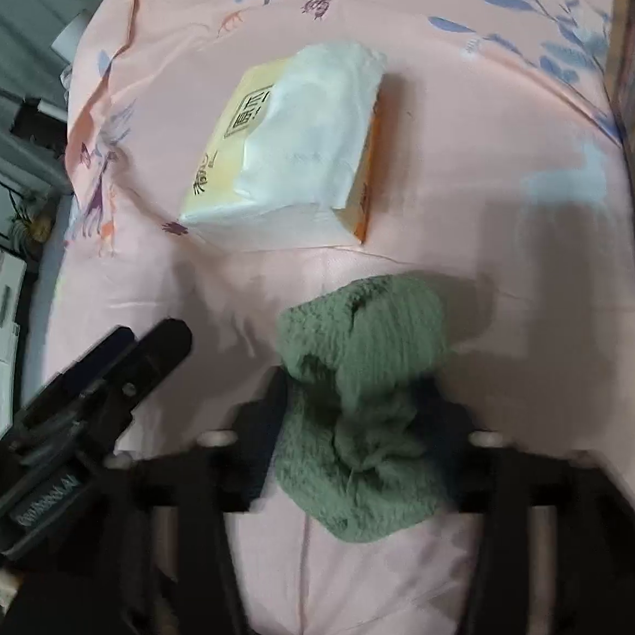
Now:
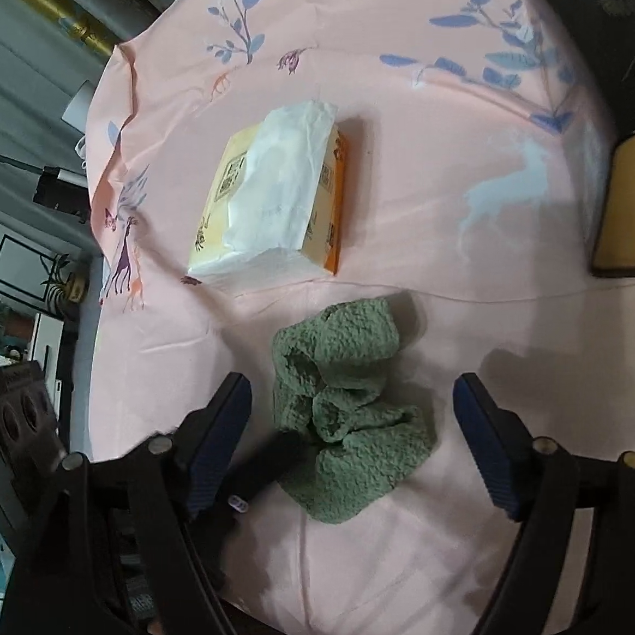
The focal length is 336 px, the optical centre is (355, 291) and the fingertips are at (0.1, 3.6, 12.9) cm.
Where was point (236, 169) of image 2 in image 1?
[257, 103]
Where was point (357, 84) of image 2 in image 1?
[399, 42]
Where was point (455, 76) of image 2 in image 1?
[517, 56]
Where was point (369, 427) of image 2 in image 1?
[410, 453]
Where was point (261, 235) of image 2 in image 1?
[291, 184]
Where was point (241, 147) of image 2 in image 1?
[265, 79]
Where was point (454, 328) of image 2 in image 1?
[503, 328]
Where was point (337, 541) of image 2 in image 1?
[347, 554]
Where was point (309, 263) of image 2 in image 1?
[338, 227]
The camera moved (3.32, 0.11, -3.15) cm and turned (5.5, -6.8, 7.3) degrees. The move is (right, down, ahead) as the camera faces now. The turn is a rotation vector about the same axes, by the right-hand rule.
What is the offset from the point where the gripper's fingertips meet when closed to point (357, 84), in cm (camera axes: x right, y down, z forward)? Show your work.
In image 1: (399, 42)
Lens distortion: large, but it has little effect on this depth
Without the rotation = (399, 42) rotated by (-5.5, 6.8, -7.3) degrees = (407, 79)
Disparity in x = 407 - 357 = 50 px
Pixels from centre = 407 - 355 = 52 px
Depth = (focal length · move right - pixels from centre · move ahead) / disparity = (336 · 3.32 - 52 · (-3.15)) / 50 = (1115.52 - (-163.8)) / 50 = 1279.32 / 50 = 25.6 cm
Right of the camera ≈ 0.2 cm
Down from the camera ≈ -18.2 cm
Offset = (right, down, depth) - fingertips = (0.2, -18.2, 25.6) - (0.1, 3.6, 12.9) = (0.1, -21.8, 12.7) cm
Would closing now pinch that exact spot? no
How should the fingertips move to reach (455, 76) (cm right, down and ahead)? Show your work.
In image 1: (517, 56)
Lens distortion: too large to triangulate
Depth ≈ 19.0 cm
Right of the camera ≈ 6.9 cm
Down from the camera ≈ -14.8 cm
Offset = (right, down, depth) - fingertips = (6.9, -14.8, 19.0) - (0.1, 3.6, 12.9) = (6.8, -18.4, 6.1) cm
Would closing now pinch that exact spot? no
